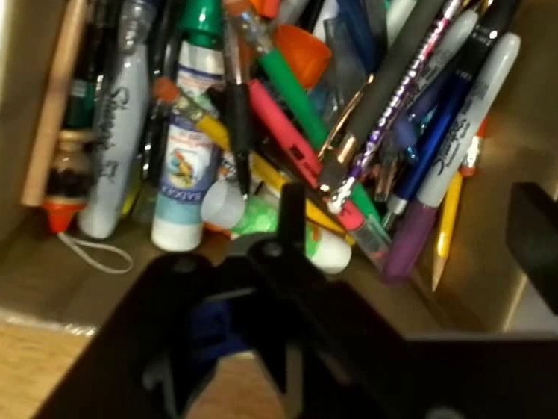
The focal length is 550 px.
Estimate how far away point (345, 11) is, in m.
0.236
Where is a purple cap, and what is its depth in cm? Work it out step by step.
Location: (410, 237)
Opposite edges: (388, 282), (426, 205)
Size in pixels = √((426 − 388)² + (282 − 205)²) = 86 px
Real size ≈ 4.5 cm
Distance from the camera = focal length × real size ÷ size in pixels = 550 × 4.5 ÷ 86 = 28.8 cm
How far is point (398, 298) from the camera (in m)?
0.271
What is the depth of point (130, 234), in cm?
25.1
